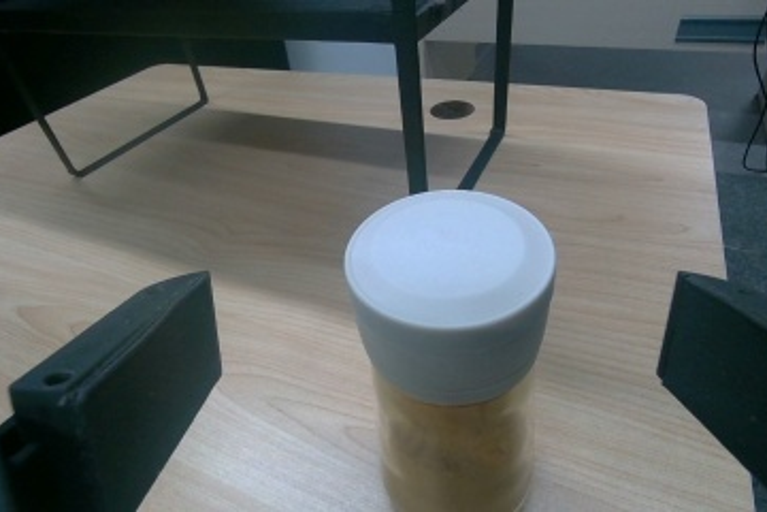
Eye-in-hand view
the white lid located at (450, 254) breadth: 6.7 cm.
